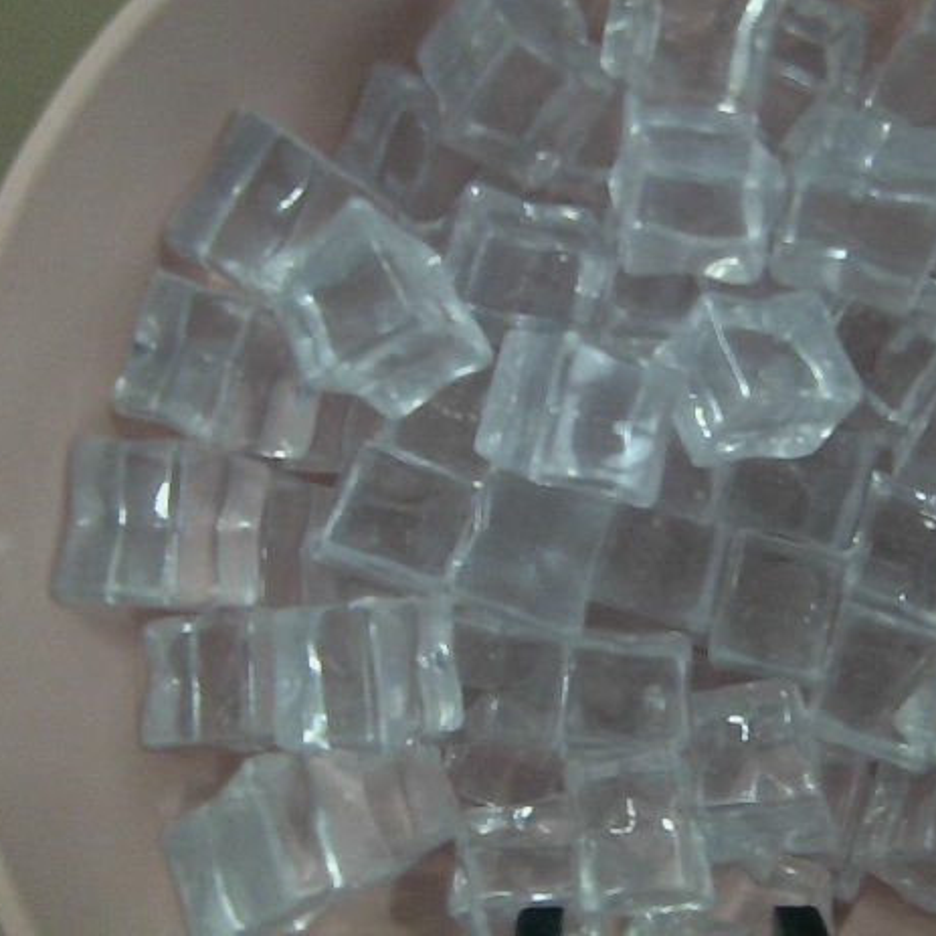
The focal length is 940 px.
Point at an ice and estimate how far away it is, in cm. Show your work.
Position in the image: (765, 368)
Edges: (684, 382), (849, 366)
Size in pixels = √((849 − 684)² + (382 − 366)²) = 166 px
Actual size ≈ 2.6 cm
Distance = focal length × actual size ÷ size in pixels = 940 × 2.6 ÷ 166 = 14.7 cm
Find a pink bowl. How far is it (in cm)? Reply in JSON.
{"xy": [63, 809], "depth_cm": 12.5}
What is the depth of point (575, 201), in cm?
14.5
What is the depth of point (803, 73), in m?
0.140
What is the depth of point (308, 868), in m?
0.137
